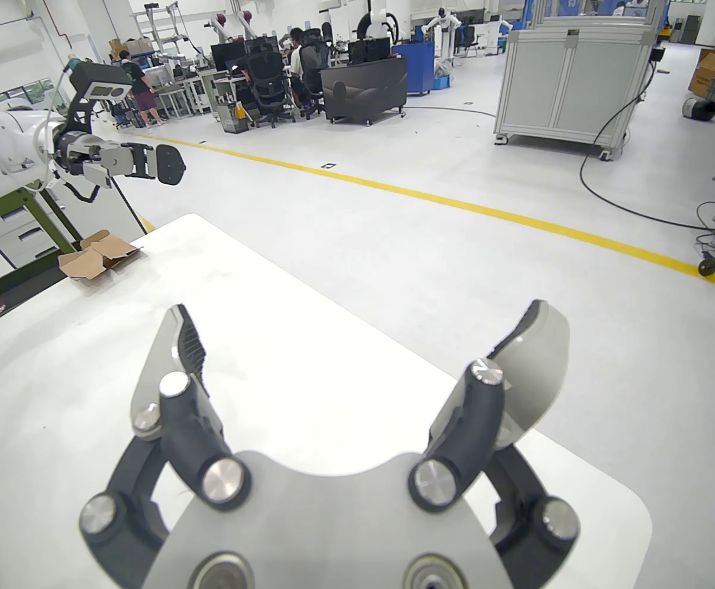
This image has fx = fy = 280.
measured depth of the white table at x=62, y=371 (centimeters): 41
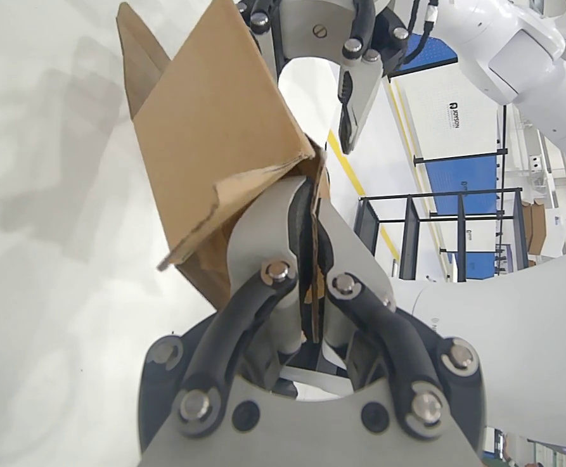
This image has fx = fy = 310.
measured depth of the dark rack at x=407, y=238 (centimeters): 195
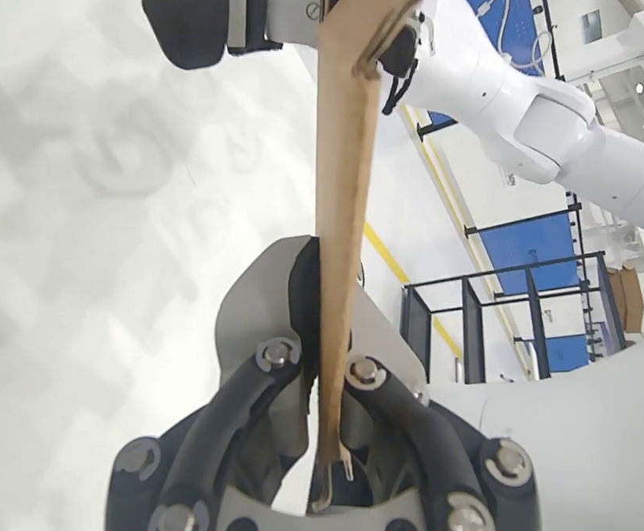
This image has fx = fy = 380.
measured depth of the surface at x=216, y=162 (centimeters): 40
